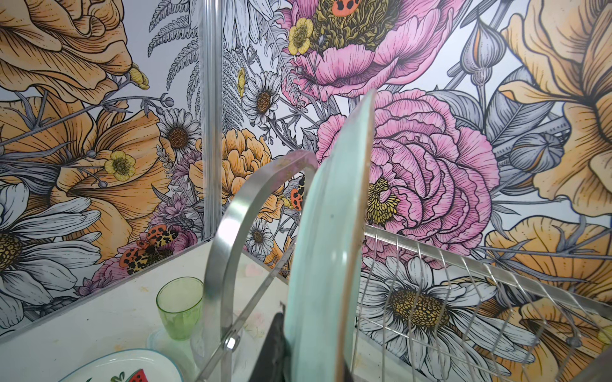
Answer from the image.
Query: the depth at the spot at pixel [92, 34]? (Unit: centimetres) Round it. Reply in plain English.
Result: That's 39 cm.
Query: I'd like the distance from the camera to the spot at pixel [435, 157]. (Unit: centimetres) Round it. Reply in plain English.
Result: 36 cm, roughly.
Query: Does the spot at pixel [506, 98] or the spot at pixel [317, 107] sit farther from the camera? Reply in plain English.
Result: The spot at pixel [317, 107] sits farther back.
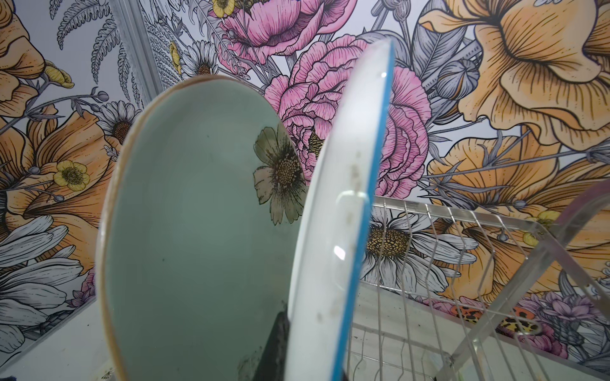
Query: the depth at the spot at pixel [318, 77]? (Unit: centimetres) Round it. Reply in plain English.
Result: That's 39 cm.
Query: I'd like the distance from the camera to the spot at pixel [113, 146]. (Unit: centimetres) Round it. Reply in plain English.
Result: 53 cm, roughly.
Query: Does the spot at pixel [88, 54] or the spot at pixel [541, 256] sit farther from the camera? Reply in plain English.
Result: The spot at pixel [88, 54] sits farther back.
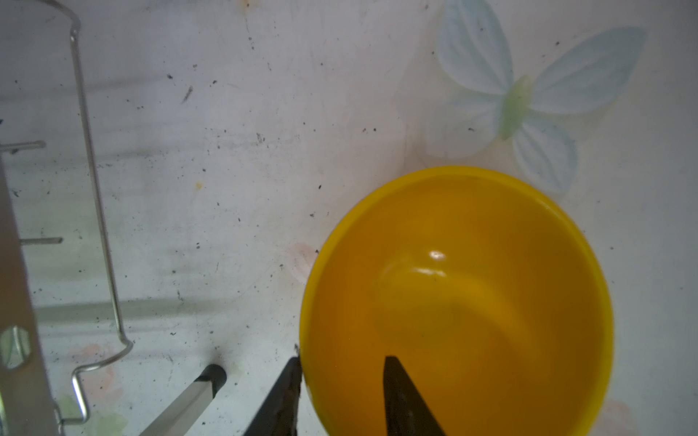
Query: the depth at the spot at pixel [624, 212]? (Unit: centimetres) Round it. Reply in plain English.
Result: That's 14 cm.
Query: I'd like the distance from the camera to the spot at pixel [414, 265]. (Unit: centimetres) Round it. Reply in plain English.
Result: 13 cm, roughly.
